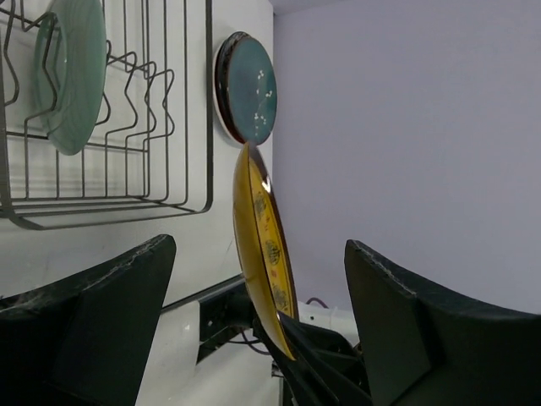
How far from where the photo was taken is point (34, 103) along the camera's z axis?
0.334m

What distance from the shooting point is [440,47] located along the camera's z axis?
0.779 metres

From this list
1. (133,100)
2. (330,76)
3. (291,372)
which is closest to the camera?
(291,372)

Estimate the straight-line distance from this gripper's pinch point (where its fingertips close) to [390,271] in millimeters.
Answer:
64

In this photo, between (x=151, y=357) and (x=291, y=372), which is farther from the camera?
(x=151, y=357)

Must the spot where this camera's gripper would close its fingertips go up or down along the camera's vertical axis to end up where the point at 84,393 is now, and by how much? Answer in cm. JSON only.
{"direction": "down", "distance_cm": 3.0}

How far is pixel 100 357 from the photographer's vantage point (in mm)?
87

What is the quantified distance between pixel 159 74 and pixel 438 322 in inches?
20.83

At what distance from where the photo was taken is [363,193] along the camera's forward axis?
857 mm

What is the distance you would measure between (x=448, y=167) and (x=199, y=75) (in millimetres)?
595

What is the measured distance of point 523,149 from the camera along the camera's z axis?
0.717 metres

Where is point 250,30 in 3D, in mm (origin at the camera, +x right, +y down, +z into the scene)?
(-47, -415, 778)

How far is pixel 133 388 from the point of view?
0.108 metres

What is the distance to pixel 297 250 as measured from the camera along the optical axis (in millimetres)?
932

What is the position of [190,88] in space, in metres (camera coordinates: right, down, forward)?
(-0.138, -0.203, 0.570)

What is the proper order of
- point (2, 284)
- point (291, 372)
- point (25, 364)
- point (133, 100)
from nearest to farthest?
point (25, 364) → point (291, 372) → point (2, 284) → point (133, 100)

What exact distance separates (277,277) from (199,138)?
0.393m

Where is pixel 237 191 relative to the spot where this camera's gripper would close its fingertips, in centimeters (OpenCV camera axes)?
(-1.3, -2.5, 4.6)

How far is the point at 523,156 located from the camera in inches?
28.23

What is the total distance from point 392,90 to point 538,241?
470 mm

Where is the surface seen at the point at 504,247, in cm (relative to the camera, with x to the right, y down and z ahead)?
(52.3, 9.3, 73.5)

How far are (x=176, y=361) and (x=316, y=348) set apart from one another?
0.393m

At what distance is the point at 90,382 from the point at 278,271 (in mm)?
203

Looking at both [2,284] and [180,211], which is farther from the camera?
[180,211]

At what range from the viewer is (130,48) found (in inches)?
17.66

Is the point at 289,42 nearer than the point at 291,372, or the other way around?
the point at 291,372

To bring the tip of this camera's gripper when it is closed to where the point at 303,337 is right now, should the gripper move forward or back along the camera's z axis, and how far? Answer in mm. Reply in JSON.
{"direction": "forward", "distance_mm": 75}
